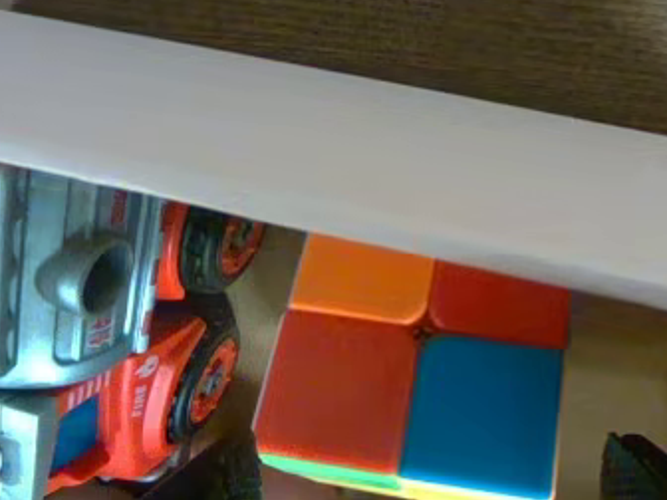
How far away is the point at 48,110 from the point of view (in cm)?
7.4

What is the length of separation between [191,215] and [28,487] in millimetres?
57

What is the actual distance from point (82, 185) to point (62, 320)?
0.025 meters

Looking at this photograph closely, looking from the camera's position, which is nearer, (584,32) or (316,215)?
(316,215)

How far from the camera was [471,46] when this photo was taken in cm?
14.4

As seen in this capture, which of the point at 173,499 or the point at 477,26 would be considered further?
the point at 477,26

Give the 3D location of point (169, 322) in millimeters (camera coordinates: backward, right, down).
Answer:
(-148, -35, 16)

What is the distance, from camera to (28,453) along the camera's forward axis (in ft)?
0.411

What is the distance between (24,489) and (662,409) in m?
0.143

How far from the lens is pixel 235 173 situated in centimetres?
6.1

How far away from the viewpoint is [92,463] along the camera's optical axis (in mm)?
148

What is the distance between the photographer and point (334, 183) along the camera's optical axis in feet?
0.205

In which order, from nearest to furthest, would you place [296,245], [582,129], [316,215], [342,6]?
[316,215] < [582,129] < [342,6] < [296,245]

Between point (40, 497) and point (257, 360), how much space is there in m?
0.063

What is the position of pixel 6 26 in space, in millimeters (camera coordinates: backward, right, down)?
(-143, -66, -46)

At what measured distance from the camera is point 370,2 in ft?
0.485

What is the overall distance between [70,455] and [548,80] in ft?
0.426

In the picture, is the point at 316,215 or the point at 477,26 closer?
the point at 316,215

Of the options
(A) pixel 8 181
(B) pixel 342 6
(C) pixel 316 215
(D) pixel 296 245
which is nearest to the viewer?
(C) pixel 316 215

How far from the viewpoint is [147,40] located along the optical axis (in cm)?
15.9

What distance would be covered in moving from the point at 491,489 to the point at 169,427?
88mm

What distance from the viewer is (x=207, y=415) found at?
0.177m

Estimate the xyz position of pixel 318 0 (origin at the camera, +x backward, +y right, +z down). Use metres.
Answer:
(-0.151, -0.003, -0.058)
